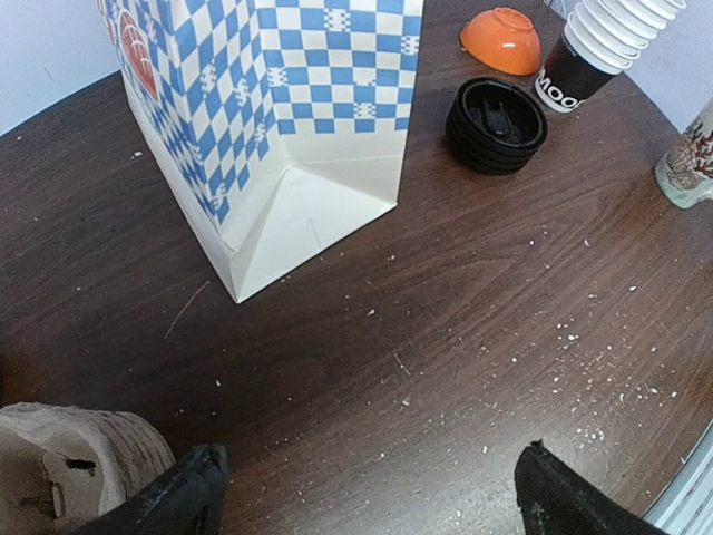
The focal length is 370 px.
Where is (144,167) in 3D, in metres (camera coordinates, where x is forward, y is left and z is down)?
(0.300, 0.210, -0.104)

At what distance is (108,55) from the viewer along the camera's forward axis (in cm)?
33.3

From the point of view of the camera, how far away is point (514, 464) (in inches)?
9.43

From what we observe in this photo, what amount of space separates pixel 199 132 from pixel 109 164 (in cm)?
26.4

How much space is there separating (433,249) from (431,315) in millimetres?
56

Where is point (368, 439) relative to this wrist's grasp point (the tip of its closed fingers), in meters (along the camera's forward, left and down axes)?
(0.145, 0.000, 0.057)

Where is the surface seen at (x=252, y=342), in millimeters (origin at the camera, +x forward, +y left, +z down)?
(255, 81, 46)

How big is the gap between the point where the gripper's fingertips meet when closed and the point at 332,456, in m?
0.155

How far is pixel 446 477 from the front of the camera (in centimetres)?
23.3

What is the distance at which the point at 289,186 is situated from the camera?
0.241 metres

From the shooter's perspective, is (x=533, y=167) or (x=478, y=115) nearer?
(x=478, y=115)

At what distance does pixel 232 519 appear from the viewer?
0.676 feet

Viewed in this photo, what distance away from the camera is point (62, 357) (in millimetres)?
228

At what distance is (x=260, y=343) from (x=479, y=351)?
0.162m

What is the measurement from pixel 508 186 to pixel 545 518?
0.314 m

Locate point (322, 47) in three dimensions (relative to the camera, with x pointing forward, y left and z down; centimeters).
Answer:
(15.6, 2.1, -11.1)

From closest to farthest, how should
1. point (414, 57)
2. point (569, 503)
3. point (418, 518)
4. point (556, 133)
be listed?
1. point (569, 503)
2. point (414, 57)
3. point (418, 518)
4. point (556, 133)

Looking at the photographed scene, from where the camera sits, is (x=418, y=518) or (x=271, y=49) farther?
(x=418, y=518)

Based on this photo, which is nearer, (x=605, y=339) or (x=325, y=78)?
(x=325, y=78)

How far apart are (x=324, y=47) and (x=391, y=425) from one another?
232 millimetres

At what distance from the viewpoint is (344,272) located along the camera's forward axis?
0.283 m

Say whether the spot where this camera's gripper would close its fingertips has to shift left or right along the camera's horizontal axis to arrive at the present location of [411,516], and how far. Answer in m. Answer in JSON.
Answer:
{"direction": "right", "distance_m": 0.030}

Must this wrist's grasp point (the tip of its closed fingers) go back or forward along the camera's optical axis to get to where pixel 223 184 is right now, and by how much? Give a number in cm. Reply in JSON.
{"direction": "forward", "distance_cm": 7.1}

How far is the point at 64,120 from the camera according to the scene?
0.317 metres

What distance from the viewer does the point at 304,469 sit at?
0.226 meters

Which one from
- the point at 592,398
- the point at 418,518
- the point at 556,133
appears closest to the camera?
the point at 418,518

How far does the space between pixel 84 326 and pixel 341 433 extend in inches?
8.67
